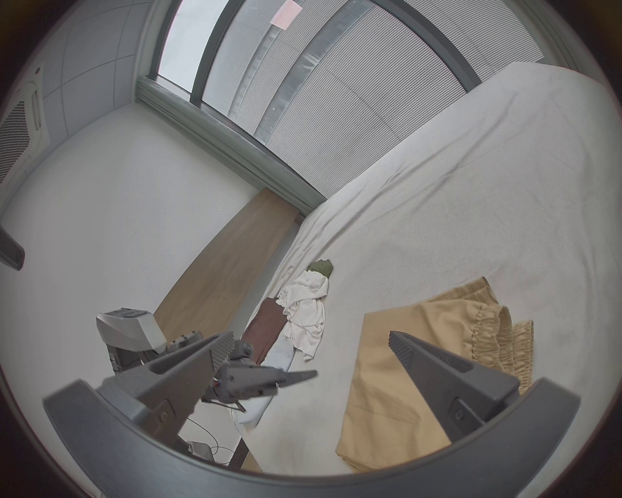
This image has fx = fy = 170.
In this image, the depth of the spot at <240, 323> is roughly 924 millimetres.
Along the camera's viewing axis, the spot at <204, 275> is 916 millimetres out.
The range from the camera to the spot at <231, 289> is 966 millimetres.
From the lens, the spot at <193, 222> is about 1028 millimetres away.
The range from the camera to the spot at <239, 198> is 1332 millimetres.
